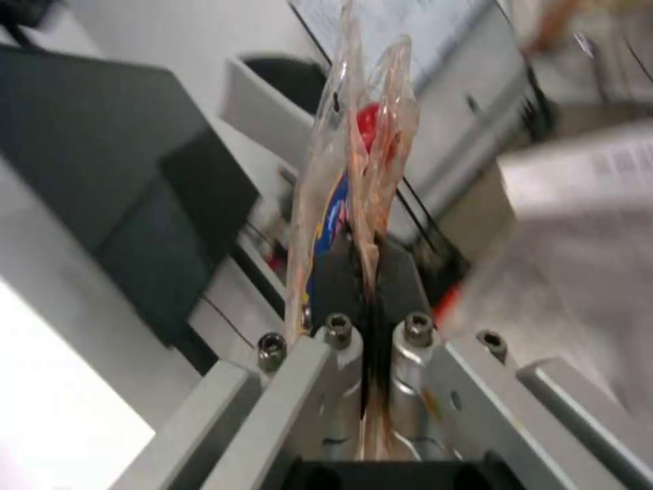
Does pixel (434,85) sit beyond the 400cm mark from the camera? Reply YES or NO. NO
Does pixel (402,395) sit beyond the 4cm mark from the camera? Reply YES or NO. YES
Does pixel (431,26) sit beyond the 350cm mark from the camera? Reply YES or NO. NO
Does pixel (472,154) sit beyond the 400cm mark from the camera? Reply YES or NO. NO
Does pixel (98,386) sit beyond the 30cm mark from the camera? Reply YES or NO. YES
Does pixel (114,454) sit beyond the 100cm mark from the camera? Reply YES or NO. NO
